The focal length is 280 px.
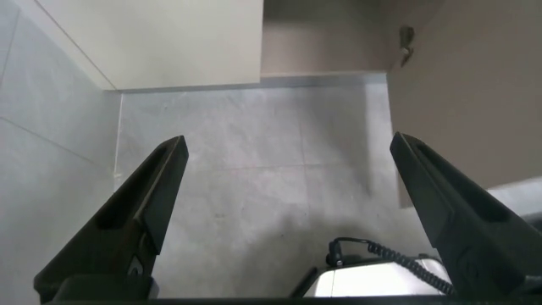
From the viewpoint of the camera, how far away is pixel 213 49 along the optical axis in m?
0.627

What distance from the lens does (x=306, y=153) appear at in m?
0.831

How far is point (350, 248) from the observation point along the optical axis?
0.748 metres

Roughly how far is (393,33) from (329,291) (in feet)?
2.195

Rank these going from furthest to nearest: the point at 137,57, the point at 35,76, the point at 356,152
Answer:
the point at 356,152
the point at 137,57
the point at 35,76

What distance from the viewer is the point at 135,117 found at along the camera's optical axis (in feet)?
2.757

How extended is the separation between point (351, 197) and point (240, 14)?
554 mm

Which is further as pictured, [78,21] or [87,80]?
[87,80]

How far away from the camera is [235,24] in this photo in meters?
0.560

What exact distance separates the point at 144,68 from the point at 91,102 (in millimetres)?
162

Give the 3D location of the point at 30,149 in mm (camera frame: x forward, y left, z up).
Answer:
(485, 427, 12)

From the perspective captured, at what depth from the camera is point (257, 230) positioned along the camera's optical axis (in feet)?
2.479

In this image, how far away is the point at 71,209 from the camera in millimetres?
587

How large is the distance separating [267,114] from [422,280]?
58.6cm

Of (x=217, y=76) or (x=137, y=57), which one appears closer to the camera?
(x=137, y=57)

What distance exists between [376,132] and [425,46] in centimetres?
30.0

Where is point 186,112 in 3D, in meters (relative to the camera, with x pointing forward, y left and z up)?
(0.857, 0.261, 0.136)

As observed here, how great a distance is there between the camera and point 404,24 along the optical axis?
2.283 ft

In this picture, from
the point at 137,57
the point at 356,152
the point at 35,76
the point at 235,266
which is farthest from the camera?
the point at 356,152

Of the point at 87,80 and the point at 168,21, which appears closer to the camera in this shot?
the point at 168,21

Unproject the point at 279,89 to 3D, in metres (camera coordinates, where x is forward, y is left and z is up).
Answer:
(0.897, -0.027, 0.216)

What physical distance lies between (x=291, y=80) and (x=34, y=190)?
2.110ft

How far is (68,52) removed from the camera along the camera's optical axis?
1.949 feet
